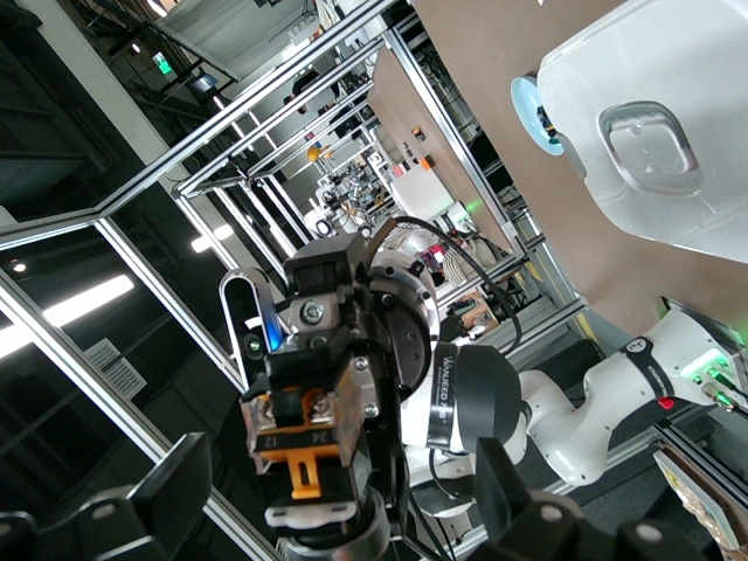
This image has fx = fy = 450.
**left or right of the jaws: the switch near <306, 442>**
left

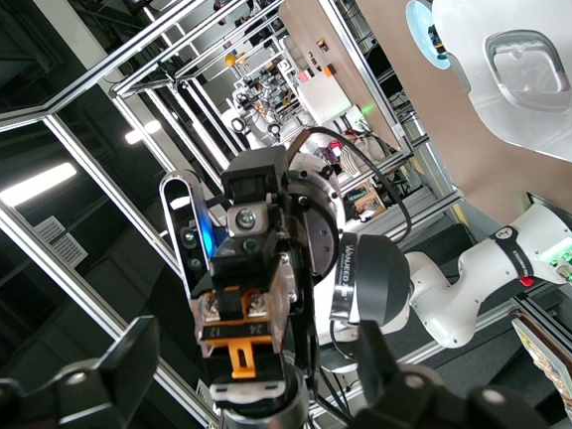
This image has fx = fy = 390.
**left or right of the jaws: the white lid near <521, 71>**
right

